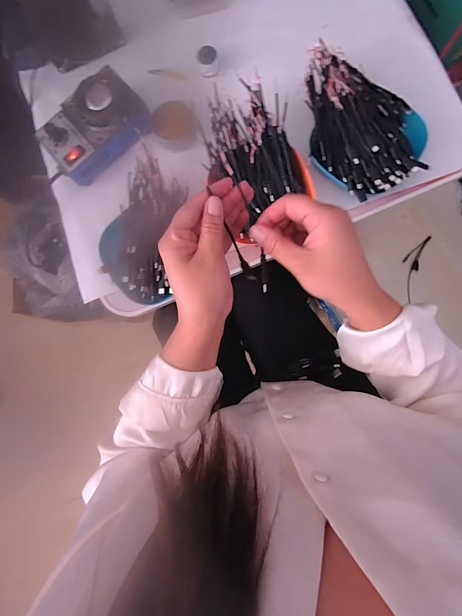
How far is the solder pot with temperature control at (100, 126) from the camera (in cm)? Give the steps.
Edge pixels: (57, 166), (138, 95)
Actual size: about 15.4 cm
Apparent size = sqrt((138 - 57)^2 + (166 - 95)^2) = 108 px
Focal length: about 290 px
Depth = focal length * actual size / apparent size = 290 * 15.4 / 108 = 41.4 cm
